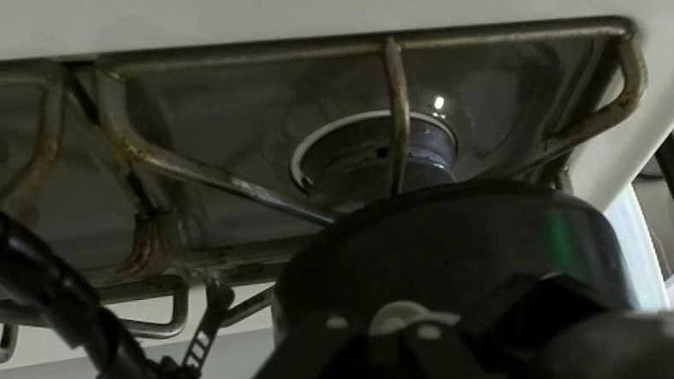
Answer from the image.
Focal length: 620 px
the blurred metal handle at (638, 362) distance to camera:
9.9cm
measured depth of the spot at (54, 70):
23.5cm
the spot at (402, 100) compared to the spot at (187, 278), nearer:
The spot at (402, 100)
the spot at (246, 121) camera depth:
28.1cm
